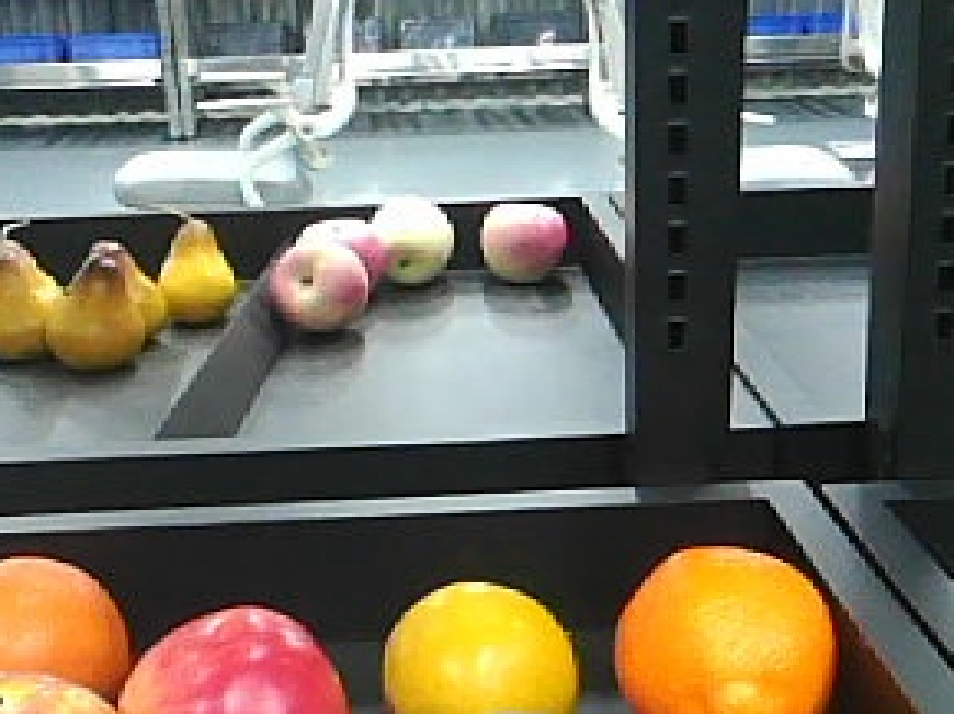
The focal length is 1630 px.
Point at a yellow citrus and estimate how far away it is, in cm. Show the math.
Position in the image: (481, 659)
Endpoints: (383, 661), (577, 661)
Size in pixels = 577 − 383 = 194 px
Physical size ≈ 8.1 cm
Distance = focal length × physical size / size in pixels = 1630 × 8.1 / 194 = 68.1 cm
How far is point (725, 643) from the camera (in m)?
0.653
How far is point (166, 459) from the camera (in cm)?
93.4
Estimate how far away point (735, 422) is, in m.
0.926
